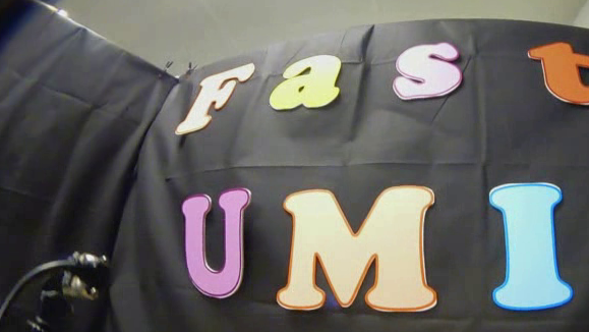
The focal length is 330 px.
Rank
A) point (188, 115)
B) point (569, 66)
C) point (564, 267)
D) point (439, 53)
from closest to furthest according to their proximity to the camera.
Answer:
point (564, 267) < point (569, 66) < point (439, 53) < point (188, 115)

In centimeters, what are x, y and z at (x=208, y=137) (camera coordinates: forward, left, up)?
(115.0, 31.5, 12.5)

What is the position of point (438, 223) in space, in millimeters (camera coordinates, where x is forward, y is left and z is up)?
(669, -323, -143)

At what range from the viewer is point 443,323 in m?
0.554

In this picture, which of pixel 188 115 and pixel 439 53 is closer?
pixel 439 53

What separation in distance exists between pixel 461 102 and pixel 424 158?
0.217m

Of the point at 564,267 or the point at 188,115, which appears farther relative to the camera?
the point at 188,115

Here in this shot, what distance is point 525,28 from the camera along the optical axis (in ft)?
2.690

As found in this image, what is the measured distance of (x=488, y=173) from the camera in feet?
2.185

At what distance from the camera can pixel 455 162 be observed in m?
0.724

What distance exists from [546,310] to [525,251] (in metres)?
0.156

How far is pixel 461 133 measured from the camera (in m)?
0.750

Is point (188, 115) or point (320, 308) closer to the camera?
point (320, 308)

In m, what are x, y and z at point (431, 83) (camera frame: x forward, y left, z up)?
(0.863, -0.361, 0.286)

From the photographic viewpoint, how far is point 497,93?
0.750m

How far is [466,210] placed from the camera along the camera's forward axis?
2.141 ft

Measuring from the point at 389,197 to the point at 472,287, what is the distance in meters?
0.313

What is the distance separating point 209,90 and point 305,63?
0.438 meters

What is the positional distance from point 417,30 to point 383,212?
743 mm

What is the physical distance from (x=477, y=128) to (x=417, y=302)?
0.513 m

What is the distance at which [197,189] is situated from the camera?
1050 mm

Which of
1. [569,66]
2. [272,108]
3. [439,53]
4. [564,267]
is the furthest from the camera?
[272,108]

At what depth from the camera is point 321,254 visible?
0.758 meters
